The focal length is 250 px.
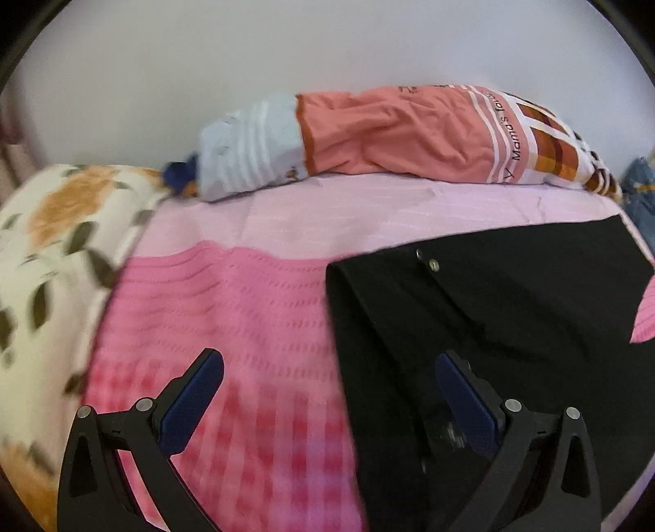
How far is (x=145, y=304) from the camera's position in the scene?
20.7 centimetres

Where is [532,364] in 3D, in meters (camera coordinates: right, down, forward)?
(0.167, 0.071, 0.148)

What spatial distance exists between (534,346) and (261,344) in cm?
22.3

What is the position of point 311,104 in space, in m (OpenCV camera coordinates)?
(-0.026, -0.266, 0.324)

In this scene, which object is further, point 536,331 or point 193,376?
point 536,331

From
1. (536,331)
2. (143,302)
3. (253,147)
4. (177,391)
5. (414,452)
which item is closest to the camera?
(177,391)

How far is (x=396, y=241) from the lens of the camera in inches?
9.82

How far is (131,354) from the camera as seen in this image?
0.173m

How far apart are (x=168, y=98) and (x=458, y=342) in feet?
1.826

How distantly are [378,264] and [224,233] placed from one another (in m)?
0.169

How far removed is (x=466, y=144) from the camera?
0.930ft

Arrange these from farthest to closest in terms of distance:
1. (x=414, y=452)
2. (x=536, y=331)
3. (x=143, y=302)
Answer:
(x=143, y=302) → (x=536, y=331) → (x=414, y=452)

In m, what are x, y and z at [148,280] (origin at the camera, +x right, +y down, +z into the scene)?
(-0.194, 0.004, 0.224)

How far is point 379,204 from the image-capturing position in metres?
0.287

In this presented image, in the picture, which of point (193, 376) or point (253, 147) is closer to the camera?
point (193, 376)

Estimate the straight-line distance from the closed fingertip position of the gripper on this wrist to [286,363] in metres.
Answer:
0.060

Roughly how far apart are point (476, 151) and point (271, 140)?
0.928ft

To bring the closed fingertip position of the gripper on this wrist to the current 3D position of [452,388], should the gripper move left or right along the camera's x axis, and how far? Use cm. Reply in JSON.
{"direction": "right", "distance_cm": 5.1}

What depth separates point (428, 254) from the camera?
0.225 meters

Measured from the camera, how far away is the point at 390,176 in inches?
12.72

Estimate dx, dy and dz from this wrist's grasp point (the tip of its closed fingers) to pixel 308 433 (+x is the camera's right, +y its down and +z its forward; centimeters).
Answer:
(-1.3, 7.0, 1.5)

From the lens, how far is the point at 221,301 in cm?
18.7

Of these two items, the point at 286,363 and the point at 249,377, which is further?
the point at 286,363

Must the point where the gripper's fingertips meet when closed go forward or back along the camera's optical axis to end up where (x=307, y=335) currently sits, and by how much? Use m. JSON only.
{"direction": "forward", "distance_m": 0.061}

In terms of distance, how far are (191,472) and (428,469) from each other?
167 mm

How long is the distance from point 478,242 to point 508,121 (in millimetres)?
242

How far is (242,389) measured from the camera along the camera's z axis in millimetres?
146
